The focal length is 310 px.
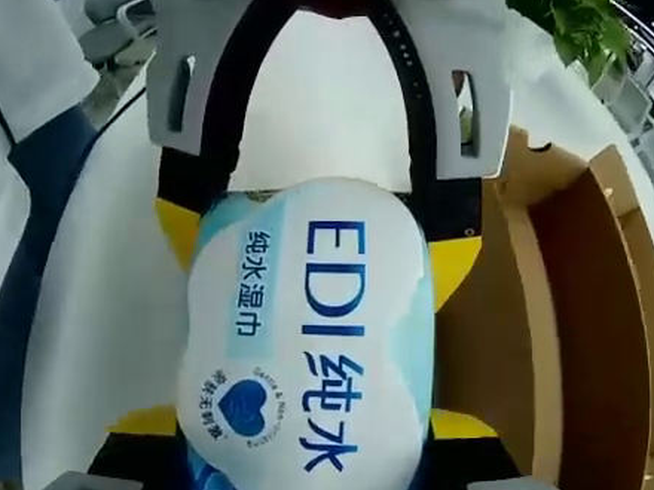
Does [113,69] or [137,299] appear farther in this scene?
[113,69]

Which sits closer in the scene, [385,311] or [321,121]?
[385,311]

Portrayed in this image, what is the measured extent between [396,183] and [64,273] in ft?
0.902

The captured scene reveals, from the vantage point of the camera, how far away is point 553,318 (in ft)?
0.736

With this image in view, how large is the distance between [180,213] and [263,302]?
53 mm

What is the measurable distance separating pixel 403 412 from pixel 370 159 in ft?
0.758

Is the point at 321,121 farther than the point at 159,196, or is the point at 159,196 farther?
the point at 321,121

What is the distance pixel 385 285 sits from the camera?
0.271ft

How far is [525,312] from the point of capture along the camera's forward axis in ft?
0.380

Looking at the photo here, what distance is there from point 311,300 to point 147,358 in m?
0.142

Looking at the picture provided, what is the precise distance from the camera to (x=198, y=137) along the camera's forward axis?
0.091 meters

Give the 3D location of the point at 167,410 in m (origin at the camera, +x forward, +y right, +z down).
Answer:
(0.084, -0.052, 0.055)

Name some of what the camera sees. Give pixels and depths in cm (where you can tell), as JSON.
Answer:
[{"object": "box", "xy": [567, 312]}, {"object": "green plant", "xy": [561, 6]}, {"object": "pack", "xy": [308, 355], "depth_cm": 7.4}]

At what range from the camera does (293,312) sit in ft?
0.260

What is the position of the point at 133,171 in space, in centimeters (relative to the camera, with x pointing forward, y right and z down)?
(22.2, -16.0, -6.6)

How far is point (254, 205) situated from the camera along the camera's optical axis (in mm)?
99

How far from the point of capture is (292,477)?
0.201 ft

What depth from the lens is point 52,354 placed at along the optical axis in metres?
0.143
